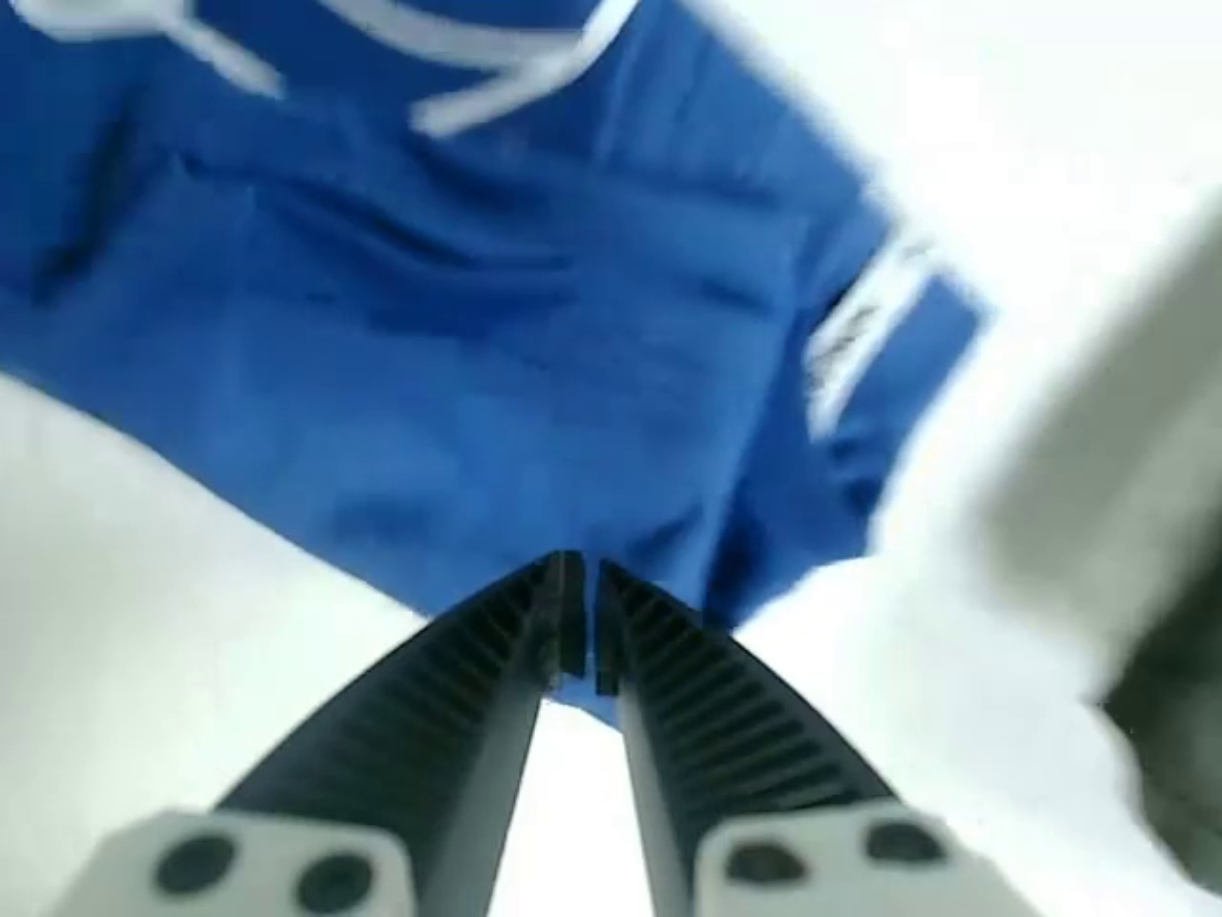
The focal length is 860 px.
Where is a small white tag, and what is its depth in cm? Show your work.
Location: (842, 348)
Edges: (808, 402), (920, 235)
Span in the image = √((920 − 808)² + (402 − 235)²) = 201 px
True span ≈ 3.9 cm
Depth = focal length × true span / span in the image = 860 × 3.9 / 201 = 16.7 cm
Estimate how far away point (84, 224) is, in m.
0.151
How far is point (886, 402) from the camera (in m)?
0.175
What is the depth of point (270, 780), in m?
0.085
